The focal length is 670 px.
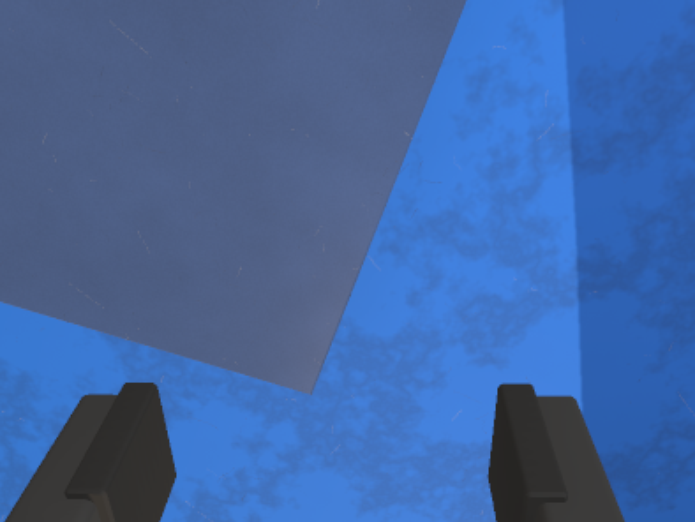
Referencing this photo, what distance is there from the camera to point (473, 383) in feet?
0.929

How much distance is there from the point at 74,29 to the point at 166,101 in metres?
0.029

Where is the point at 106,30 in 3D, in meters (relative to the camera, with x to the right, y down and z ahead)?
(-0.065, -0.062, 0.189)

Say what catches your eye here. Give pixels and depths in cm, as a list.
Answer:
- box (189, 106): 19.7 cm

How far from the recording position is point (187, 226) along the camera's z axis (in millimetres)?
212

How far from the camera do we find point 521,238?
25.5 cm

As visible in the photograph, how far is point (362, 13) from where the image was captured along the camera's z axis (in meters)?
0.184

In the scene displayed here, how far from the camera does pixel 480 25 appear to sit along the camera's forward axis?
8.84 inches

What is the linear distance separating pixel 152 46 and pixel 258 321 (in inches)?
3.52

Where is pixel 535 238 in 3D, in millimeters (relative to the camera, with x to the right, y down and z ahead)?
(72, -8, 254)

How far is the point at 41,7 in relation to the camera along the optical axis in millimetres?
188

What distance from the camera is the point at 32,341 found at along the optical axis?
28.4cm

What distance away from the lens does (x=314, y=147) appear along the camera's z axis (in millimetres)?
200
